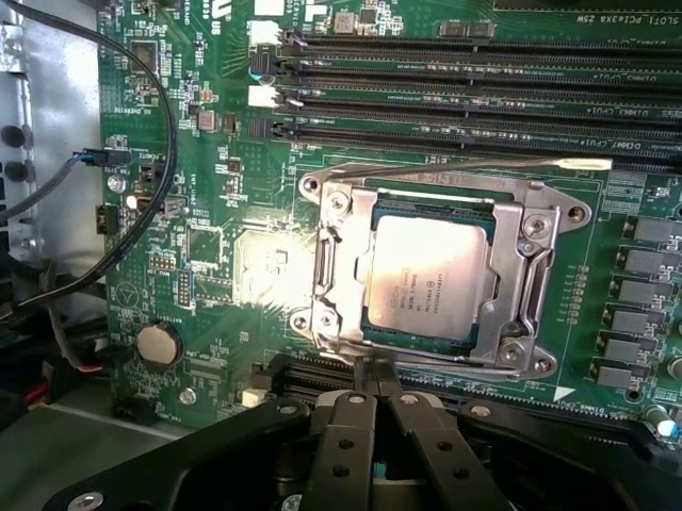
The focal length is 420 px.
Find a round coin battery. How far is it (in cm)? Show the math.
Pixel: (161, 343)
Edges: (144, 326), (173, 364)
Apparent span = sqrt((173 - 144)^2 + (364 - 326)^2) = 48 px
Real span: about 2.2 cm
Distance from the camera = focal length * real span / apparent span = 420 * 2.2 / 48 = 19.3 cm
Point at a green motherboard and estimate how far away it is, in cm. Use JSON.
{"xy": [201, 244], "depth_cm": 17.8}
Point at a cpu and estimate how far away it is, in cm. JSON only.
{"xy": [426, 283], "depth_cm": 15.1}
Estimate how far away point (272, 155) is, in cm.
16.3
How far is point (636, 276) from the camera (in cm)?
13.9
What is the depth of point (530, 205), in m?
0.142
